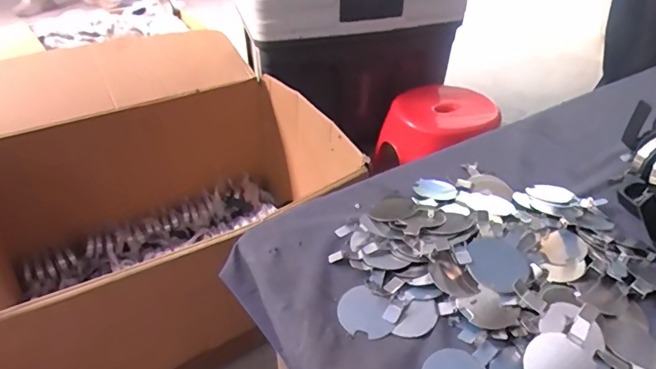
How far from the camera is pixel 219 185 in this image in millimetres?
1156

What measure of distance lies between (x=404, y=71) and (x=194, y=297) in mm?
856

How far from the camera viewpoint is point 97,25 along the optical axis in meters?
1.277

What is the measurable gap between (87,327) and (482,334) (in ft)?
1.714

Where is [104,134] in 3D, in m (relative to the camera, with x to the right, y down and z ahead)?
(-0.479, -0.108, 0.959)

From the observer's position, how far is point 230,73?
3.930 feet

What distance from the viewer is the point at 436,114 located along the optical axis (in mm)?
1240

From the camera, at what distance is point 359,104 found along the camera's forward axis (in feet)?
4.247

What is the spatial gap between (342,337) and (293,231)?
5.65 inches

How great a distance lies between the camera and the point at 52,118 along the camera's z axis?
1217mm

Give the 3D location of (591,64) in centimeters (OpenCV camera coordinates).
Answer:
(139.6, -63.6, 237.1)

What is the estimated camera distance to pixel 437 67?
125.6 centimetres

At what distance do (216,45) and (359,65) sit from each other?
0.380 meters

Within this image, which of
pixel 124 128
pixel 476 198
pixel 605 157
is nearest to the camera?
pixel 476 198

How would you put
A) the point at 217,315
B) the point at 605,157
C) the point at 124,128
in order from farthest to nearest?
the point at 124,128 → the point at 217,315 → the point at 605,157

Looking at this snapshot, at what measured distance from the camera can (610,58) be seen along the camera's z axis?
1.449m

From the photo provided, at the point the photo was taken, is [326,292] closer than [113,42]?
Yes

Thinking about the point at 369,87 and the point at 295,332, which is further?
the point at 369,87

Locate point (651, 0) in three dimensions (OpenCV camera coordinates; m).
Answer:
(0.942, -0.535, 1.303)

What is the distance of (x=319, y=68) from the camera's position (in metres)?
1.183

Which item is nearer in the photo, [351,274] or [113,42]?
[351,274]

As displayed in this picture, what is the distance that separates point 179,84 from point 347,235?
847 millimetres

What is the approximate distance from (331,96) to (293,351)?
951 millimetres
